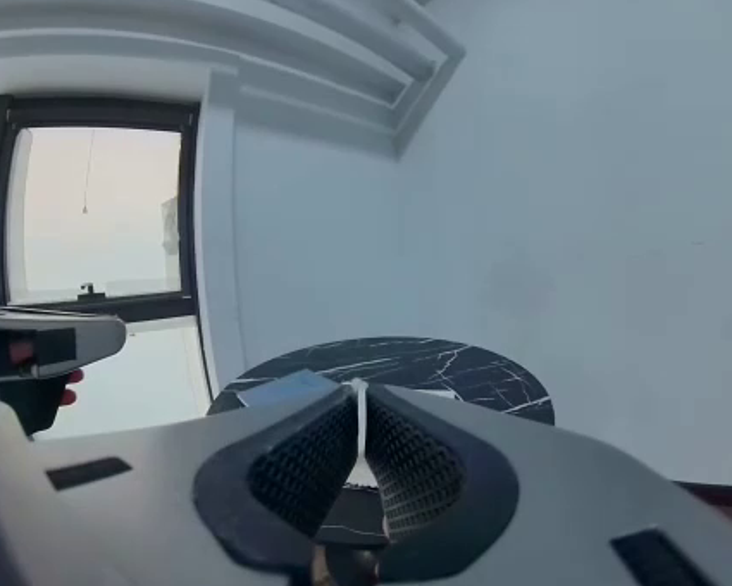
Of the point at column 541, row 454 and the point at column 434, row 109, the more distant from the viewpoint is the point at column 434, row 109.
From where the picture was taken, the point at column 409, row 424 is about 81 millimeters away.
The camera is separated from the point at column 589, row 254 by 731 millimeters.
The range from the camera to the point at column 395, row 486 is 88 millimeters.
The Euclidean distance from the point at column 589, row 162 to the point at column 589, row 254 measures 321 millimeters.
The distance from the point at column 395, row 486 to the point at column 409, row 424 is 31 millimeters.
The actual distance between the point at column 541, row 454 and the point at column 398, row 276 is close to 1368 millimeters.
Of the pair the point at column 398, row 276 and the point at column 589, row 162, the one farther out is the point at column 398, row 276.
